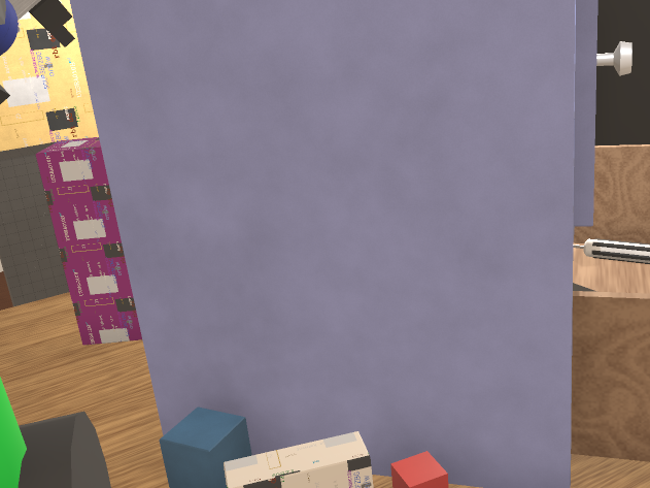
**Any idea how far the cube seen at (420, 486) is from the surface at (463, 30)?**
Straight line: 28.5 centimeters.

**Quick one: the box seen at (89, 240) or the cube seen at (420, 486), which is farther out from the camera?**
The box is further away.

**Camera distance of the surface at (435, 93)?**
The surface at (435, 93) sits about 41.4 centimeters away.

